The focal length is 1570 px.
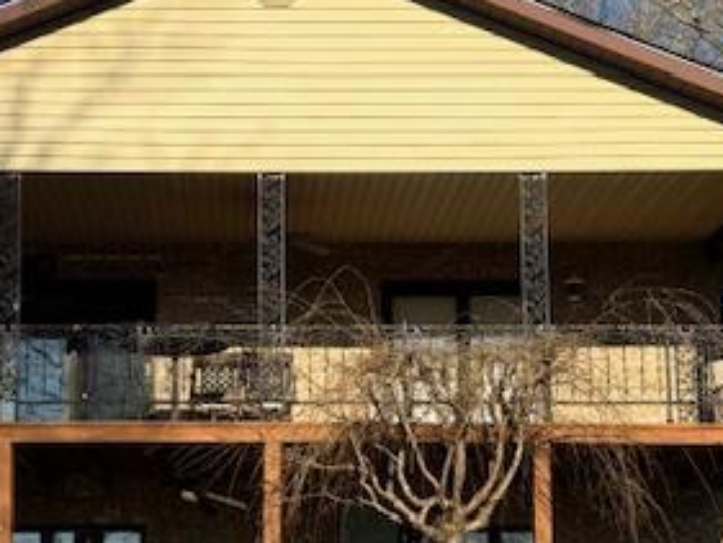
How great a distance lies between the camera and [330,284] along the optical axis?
16340mm

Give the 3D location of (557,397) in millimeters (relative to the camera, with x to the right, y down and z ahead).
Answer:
(1906, 1234, 15444)

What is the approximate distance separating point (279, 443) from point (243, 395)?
133 cm

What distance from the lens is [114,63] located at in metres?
15.2

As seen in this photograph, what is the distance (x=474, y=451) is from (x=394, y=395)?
4.02 ft

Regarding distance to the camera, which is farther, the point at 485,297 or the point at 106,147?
the point at 485,297

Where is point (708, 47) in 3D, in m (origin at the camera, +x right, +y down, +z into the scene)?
(6.24, -4.00, 29.25)

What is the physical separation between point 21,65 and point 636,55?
5849mm

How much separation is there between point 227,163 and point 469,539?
4.85 metres

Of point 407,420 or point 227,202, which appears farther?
point 227,202

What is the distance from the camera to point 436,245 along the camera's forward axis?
57.6 feet

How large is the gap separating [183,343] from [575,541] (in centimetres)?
466

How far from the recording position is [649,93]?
15.4 m

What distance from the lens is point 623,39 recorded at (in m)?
15.2

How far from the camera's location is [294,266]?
17509 millimetres

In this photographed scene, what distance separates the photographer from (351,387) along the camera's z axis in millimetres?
14037

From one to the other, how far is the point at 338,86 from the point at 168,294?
3.42 m

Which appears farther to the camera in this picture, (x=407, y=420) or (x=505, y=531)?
(x=505, y=531)

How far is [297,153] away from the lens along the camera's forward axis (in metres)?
15.0

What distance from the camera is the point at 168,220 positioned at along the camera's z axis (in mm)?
16641

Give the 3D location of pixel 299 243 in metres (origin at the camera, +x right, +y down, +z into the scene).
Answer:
(-0.68, -0.31, 17.24)
